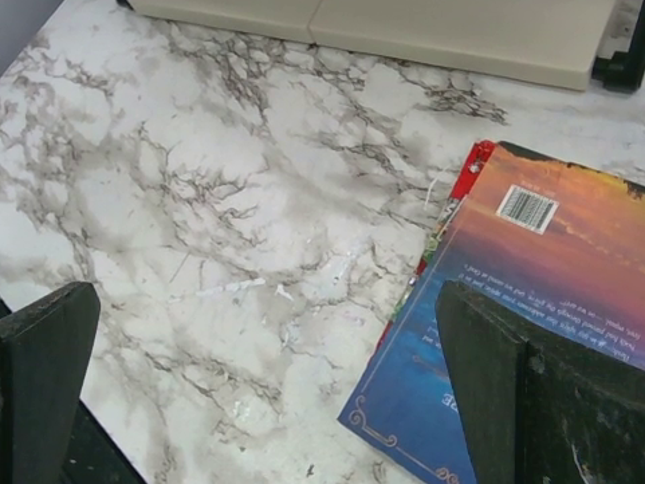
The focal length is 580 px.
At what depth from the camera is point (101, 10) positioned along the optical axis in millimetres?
649

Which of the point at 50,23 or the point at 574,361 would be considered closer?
the point at 574,361

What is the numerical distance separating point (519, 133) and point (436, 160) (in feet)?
0.204

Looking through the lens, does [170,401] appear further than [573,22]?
Yes

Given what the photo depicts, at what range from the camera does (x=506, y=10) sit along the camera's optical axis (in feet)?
1.444

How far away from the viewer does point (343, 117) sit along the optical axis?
48.7 cm

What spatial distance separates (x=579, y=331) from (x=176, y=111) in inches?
15.83

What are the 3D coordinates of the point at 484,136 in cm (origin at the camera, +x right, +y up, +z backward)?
(12.1, 8.0, -43.9)

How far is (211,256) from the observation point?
1.587 ft

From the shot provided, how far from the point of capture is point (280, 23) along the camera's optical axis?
0.516 metres

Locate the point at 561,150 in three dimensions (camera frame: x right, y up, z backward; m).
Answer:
(0.168, 0.065, -0.417)

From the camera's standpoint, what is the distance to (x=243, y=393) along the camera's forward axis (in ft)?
1.424

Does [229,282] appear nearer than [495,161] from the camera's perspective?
No

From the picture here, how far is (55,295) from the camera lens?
12.7 centimetres

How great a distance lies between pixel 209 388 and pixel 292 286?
10.0 centimetres

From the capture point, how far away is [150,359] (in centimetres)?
47.0

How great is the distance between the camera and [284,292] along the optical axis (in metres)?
0.450

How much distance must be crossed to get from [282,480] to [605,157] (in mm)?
313

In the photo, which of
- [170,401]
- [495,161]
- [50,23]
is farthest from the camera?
[50,23]

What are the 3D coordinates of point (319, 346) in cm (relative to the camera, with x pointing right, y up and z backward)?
(-0.3, -7.6, -42.6)

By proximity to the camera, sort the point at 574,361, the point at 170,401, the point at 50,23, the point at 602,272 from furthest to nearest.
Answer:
the point at 50,23 → the point at 170,401 → the point at 602,272 → the point at 574,361

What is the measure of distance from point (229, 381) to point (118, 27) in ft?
1.392

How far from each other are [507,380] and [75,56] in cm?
66.0
